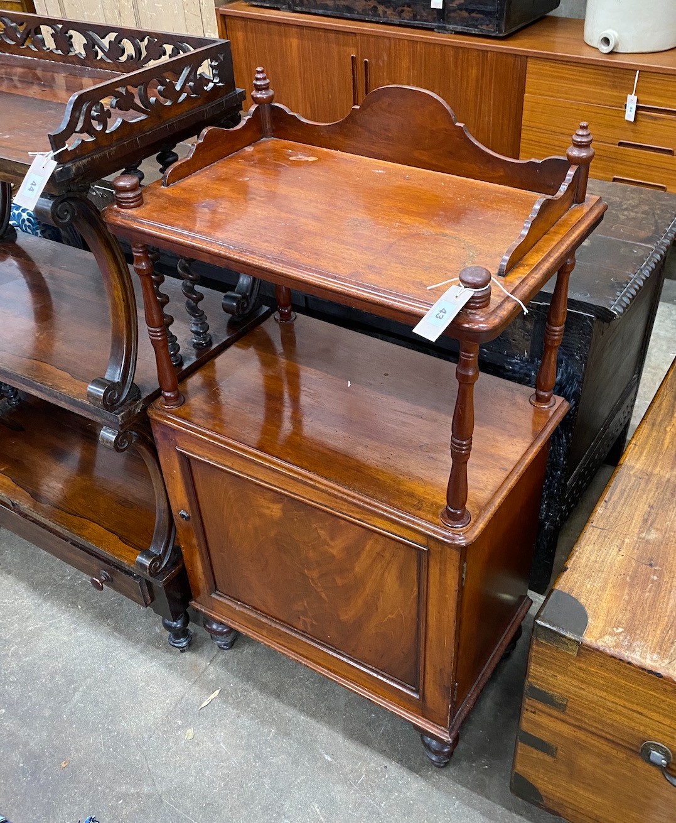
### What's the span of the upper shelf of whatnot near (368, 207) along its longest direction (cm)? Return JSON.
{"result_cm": 69.8}

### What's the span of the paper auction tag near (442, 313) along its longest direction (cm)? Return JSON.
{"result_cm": 8.1}

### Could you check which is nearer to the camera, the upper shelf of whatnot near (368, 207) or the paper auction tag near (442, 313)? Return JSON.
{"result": "paper auction tag"}

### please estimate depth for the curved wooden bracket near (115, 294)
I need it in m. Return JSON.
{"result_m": 1.817}

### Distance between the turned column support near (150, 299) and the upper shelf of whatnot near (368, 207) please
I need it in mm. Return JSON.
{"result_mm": 353}

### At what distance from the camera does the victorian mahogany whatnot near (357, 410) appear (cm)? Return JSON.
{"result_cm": 185.7}

